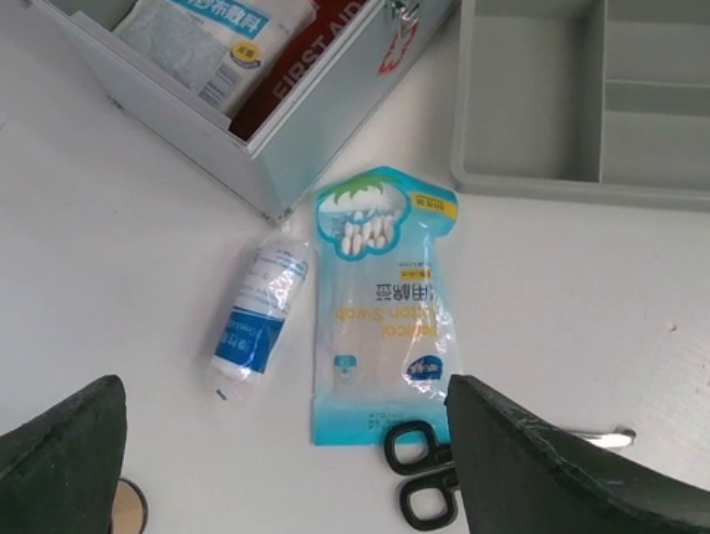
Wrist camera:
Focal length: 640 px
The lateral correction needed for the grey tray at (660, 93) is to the right.
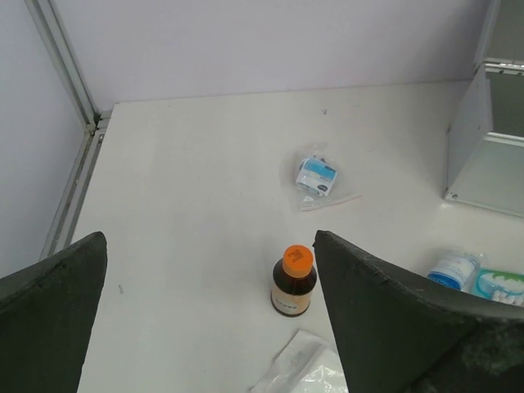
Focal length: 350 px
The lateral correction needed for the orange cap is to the right.
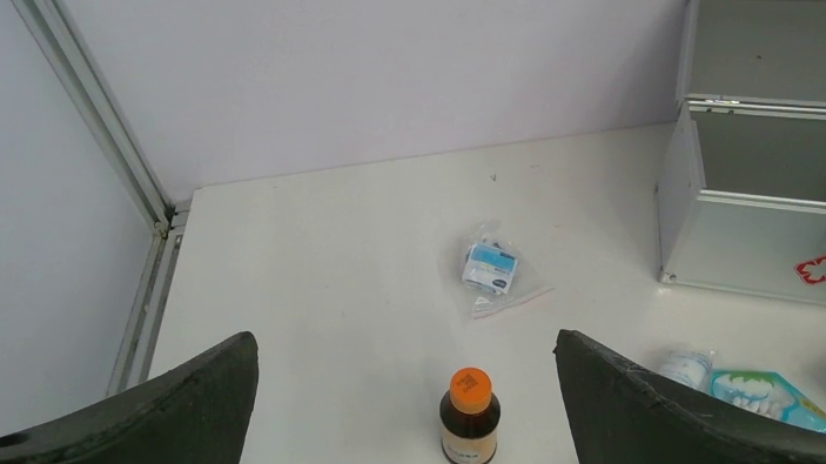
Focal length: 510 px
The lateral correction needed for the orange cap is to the right.
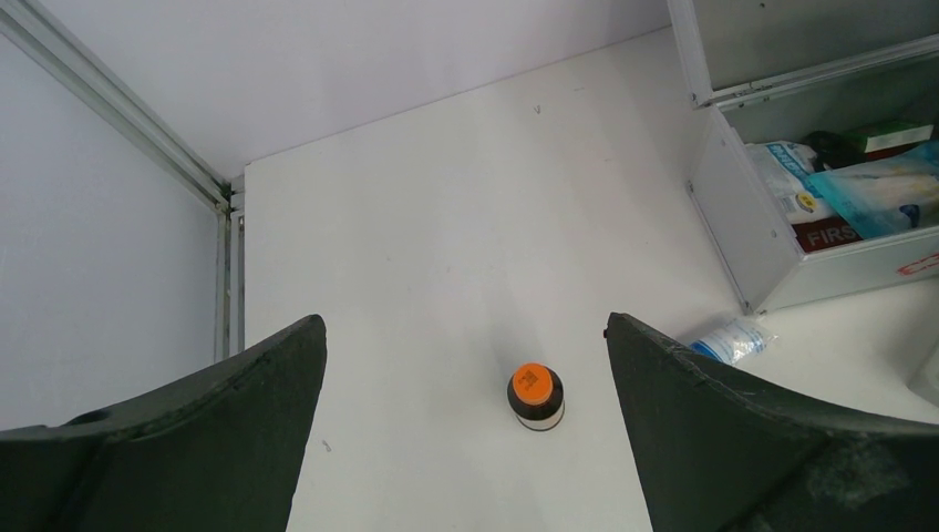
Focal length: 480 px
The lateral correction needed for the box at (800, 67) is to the right.
